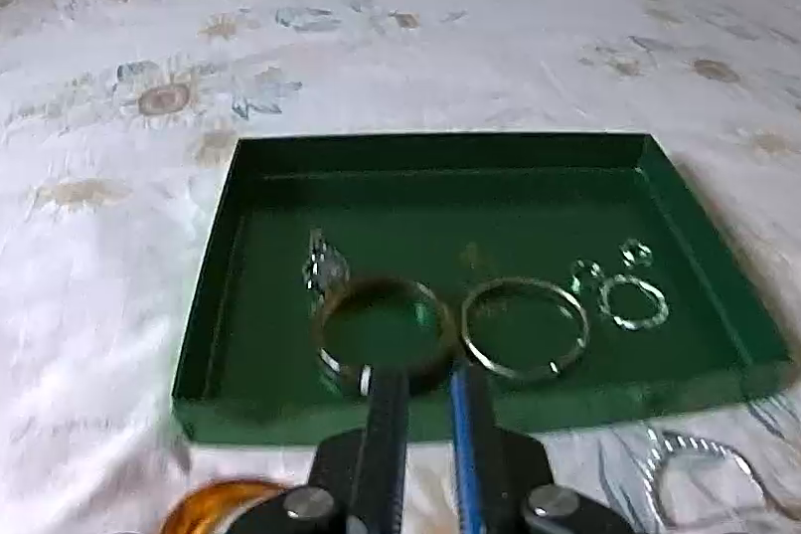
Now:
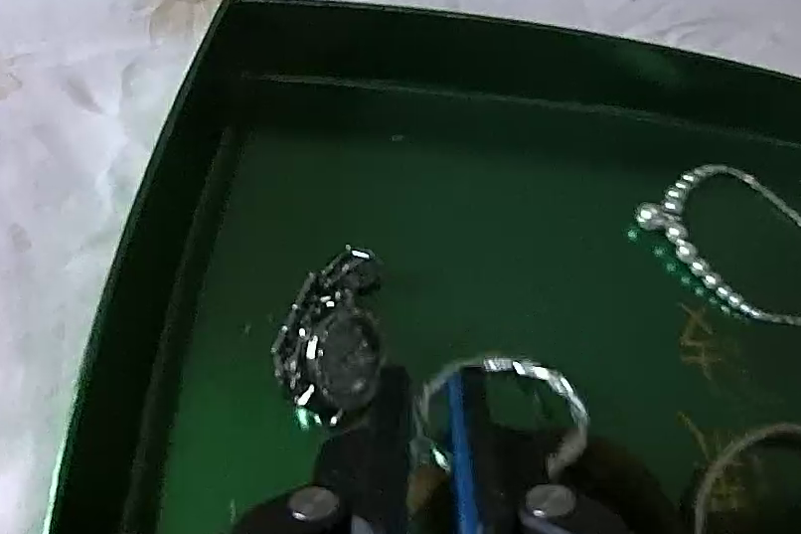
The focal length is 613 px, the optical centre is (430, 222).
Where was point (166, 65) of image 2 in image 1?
[210, 177]
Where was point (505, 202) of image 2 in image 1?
[375, 214]
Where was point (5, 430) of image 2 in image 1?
[156, 313]
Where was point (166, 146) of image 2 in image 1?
[226, 195]
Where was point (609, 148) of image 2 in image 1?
[428, 187]
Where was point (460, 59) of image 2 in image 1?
[350, 157]
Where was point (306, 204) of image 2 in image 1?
[285, 224]
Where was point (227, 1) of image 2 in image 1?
[240, 141]
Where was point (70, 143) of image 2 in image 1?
[169, 212]
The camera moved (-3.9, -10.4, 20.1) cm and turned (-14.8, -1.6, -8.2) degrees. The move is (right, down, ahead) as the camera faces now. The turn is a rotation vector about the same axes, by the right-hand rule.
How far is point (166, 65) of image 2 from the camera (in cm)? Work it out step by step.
Match in image 1: (210, 177)
Lens distortion: too large to triangulate
Estimated depth ≈ 20.0 cm
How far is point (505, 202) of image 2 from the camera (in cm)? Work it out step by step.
Match in image 1: (375, 214)
Lens distortion: small
Without the rotation = (375, 214) rotated by (14.8, 1.6, 8.2) degrees = (404, 45)
Parallax in y = 45 − 202 = -157 px
Pixels from centre = 45 − 222 = -177 px
Depth = (focal length × move down − pixels from centre × move ahead) ÷ parallax = (613 × (-10.4) − (-177) × 20.1) ÷ (-157) = (-6375.2 − (-3557.7)) ÷ (-157) = -2817.5 ÷ (-157) = 17.9 cm
